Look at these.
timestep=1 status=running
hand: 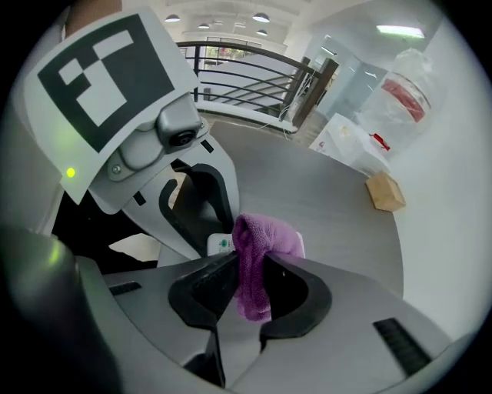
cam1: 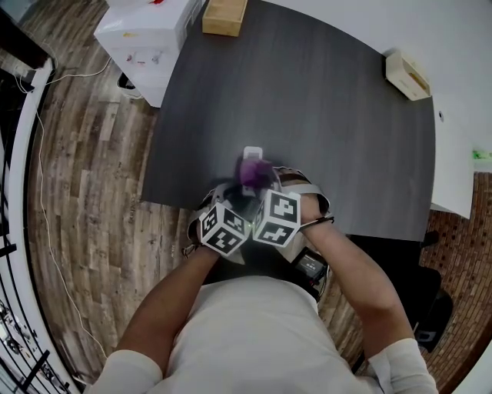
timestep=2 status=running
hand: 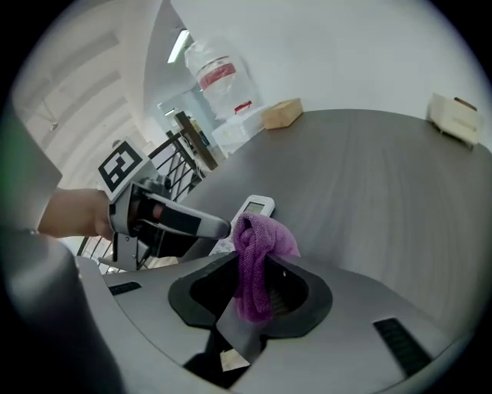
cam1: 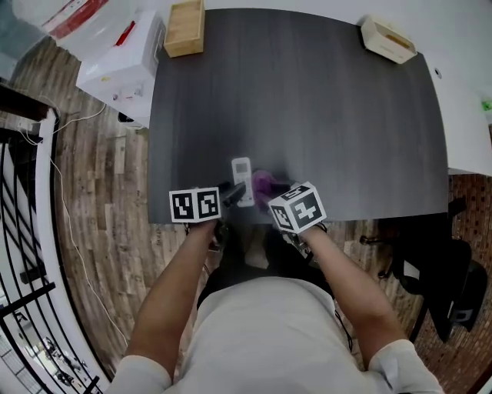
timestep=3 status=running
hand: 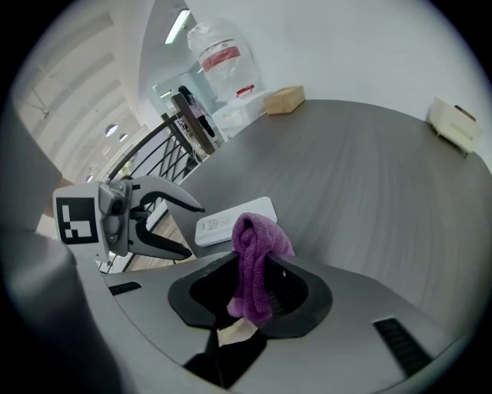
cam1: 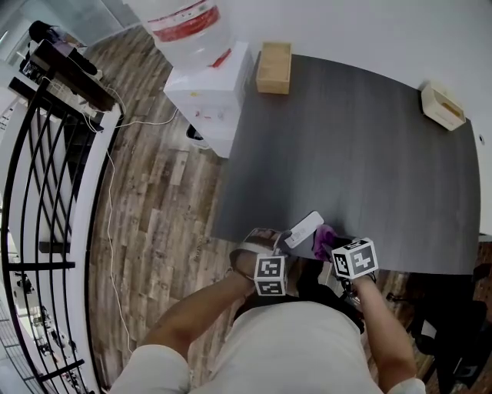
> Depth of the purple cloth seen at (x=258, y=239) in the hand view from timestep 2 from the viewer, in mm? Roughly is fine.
101
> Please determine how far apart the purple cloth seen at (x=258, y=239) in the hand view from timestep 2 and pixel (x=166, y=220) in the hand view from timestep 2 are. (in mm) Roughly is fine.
96
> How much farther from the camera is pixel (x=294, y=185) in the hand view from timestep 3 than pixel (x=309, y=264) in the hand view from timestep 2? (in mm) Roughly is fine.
121
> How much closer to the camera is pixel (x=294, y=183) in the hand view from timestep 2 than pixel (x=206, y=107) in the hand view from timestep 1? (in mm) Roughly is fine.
1418
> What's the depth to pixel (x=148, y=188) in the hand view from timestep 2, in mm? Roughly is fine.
102
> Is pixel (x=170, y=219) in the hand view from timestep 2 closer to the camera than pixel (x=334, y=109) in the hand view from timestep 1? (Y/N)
Y
